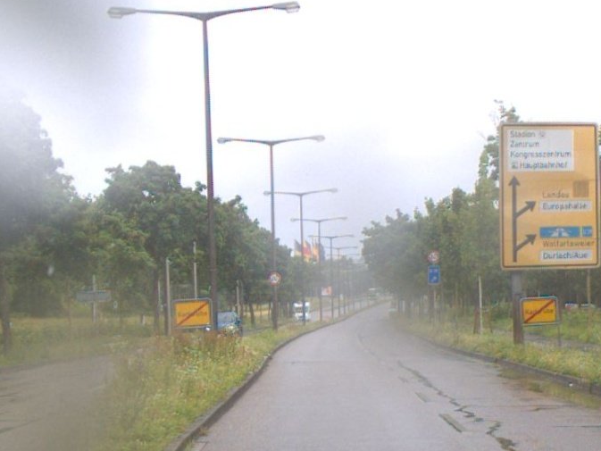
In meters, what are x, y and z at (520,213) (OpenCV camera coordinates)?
(6.66, -0.34, 43.61)

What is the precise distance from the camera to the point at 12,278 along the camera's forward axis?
67185 mm

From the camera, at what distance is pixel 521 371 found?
38481 mm

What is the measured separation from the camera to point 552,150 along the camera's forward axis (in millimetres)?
43642

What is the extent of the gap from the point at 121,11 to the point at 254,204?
9.42 metres

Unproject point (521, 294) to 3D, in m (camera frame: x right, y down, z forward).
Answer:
(5.98, 1.76, 38.59)

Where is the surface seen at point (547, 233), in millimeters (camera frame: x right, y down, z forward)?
(7485, 228, 43410)

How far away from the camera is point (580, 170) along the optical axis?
143 ft

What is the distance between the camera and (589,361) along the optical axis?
28815mm

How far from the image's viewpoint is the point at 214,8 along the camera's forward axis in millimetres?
43230

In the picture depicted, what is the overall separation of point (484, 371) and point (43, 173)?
2324cm

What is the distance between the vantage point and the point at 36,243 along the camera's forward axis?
66.4 m

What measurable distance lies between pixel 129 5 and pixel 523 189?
12.9m

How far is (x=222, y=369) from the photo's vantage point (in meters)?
28.7

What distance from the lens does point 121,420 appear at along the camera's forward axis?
15.5 meters

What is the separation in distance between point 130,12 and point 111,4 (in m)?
0.60

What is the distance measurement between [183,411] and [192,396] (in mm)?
1746
